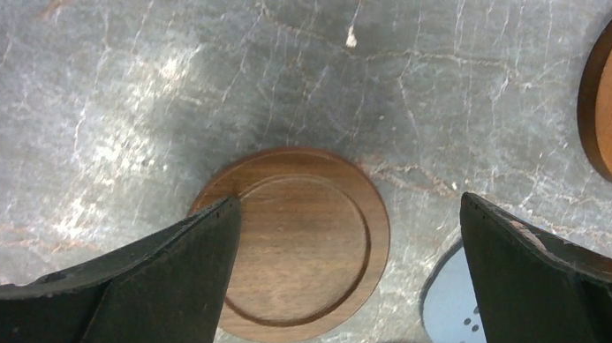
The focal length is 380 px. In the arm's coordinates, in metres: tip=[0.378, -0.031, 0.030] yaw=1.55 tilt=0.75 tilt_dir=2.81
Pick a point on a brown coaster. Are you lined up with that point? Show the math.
Brown coaster: pixel (314, 230)
Going straight down, the gripper lands at: (338, 193)
Offset right in the picture ≈ -0.010 m
Offset up in the picture ≈ -0.015 m
Picture right, in the arm's axes = (cos(yaw), sin(yaw)) = (cos(1.55), sin(1.55)) = (0.021, 1.000)
Picture up, in the arm's axes = (-sin(yaw), cos(yaw)) = (-1.000, 0.021)
Move = offset right * picture right + offset up * picture up = -0.010 * (0.021, 1.000) + (-0.015) * (-1.000, 0.021) = (0.015, -0.010) m
Goal = tip + move = (0.378, -0.031) + (0.015, -0.010) = (0.393, -0.041) m
Distance to move = sqrt(0.015^2 + (-0.010)^2) = 0.018 m
Lined up (within 0.02 m)? 0.018 < 0.02, so yes
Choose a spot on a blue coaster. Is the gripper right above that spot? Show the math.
Blue coaster: pixel (452, 320)
Going straight down, the gripper lands at: (338, 193)
Offset right in the picture ≈ 0.063 m
Offset up in the picture ≈ -0.077 m
Picture right, in the arm's axes = (cos(yaw), sin(yaw)) = (cos(1.55), sin(1.55)) = (0.021, 1.000)
Picture up, in the arm's axes = (-sin(yaw), cos(yaw)) = (-1.000, 0.021)
Move = offset right * picture right + offset up * picture up = 0.063 * (0.021, 1.000) + (-0.077) * (-1.000, 0.021) = (0.078, 0.061) m
Goal = tip + move = (0.378, -0.031) + (0.078, 0.061) = (0.456, 0.030) m
Distance to move = sqrt(0.078^2 + 0.061^2) = 0.099 m
Lined up (within 0.02 m)? 0.099 >= 0.02, so no
